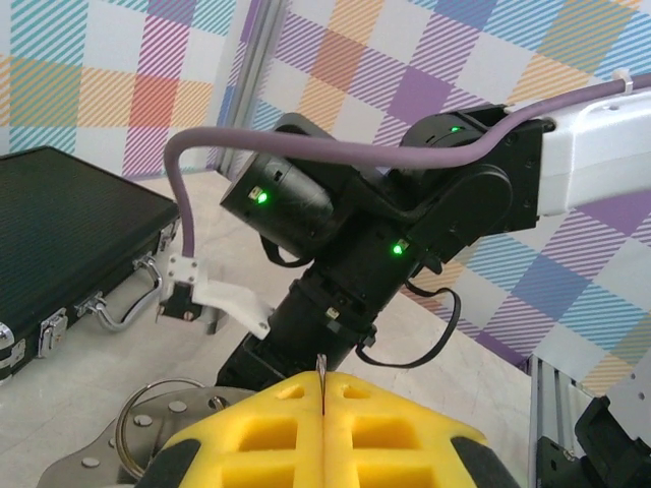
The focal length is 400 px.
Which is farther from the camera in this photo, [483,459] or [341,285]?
[341,285]

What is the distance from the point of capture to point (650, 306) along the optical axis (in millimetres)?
613

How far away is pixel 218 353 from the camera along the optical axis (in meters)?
0.43

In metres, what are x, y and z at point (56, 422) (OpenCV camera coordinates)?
(-0.206, 0.139, 0.310)

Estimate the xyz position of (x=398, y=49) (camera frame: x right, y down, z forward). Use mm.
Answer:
(137, -344, 696)

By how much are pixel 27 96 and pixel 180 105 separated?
0.854 feet

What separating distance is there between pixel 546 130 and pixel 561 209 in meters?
0.04

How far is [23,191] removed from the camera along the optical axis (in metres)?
0.43

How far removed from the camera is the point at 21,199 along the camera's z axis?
0.41 meters

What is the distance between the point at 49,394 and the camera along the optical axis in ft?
1.06

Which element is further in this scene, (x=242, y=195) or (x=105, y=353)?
(x=105, y=353)

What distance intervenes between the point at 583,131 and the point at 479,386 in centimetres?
45.8

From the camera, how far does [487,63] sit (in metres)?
0.64

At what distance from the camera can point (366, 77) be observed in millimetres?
734

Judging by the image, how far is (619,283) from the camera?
24.58 inches

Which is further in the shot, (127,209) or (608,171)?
(127,209)

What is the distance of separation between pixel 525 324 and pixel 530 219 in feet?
1.85

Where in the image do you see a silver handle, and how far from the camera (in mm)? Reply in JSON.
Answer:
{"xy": [123, 299], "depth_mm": 440}
